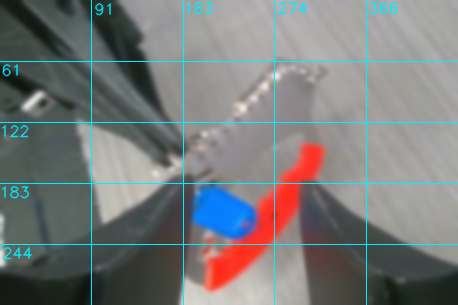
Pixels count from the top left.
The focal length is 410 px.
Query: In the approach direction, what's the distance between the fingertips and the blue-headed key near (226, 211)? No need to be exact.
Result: It's 23 millimetres.
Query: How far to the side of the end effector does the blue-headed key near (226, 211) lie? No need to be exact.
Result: It comes to 10 millimetres left.
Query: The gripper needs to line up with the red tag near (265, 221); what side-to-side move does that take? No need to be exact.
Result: 11 millimetres right, approximately.
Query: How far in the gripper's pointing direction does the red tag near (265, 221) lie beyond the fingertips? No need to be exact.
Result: About 35 millimetres along the axis.
